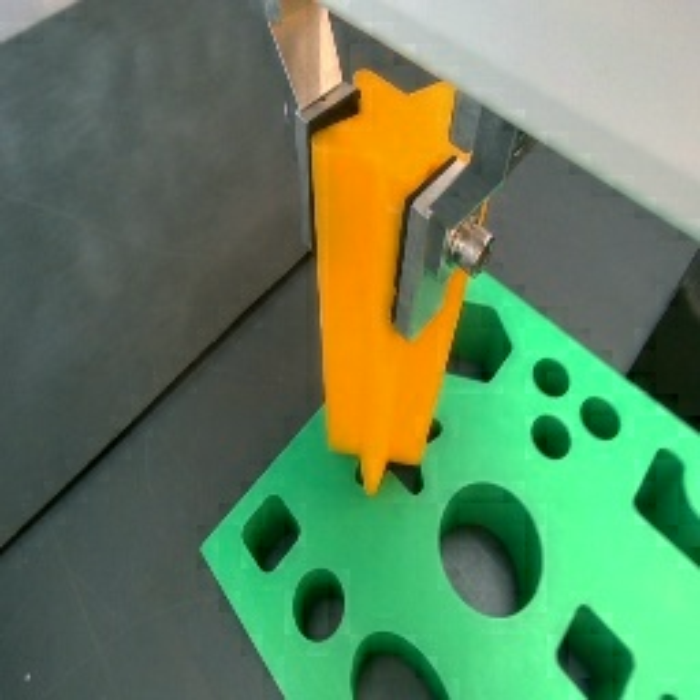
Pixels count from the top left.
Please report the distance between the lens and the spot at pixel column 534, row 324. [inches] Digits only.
11
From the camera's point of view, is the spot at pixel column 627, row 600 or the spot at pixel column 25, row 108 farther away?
spot at pixel column 25, row 108
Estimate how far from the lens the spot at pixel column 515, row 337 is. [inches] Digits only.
11
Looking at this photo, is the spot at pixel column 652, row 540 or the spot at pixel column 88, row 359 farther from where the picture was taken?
spot at pixel column 88, row 359
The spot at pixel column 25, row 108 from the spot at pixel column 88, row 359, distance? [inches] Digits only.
5
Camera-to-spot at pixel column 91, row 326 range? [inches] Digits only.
12
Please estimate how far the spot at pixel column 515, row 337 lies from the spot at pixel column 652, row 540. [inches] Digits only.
4
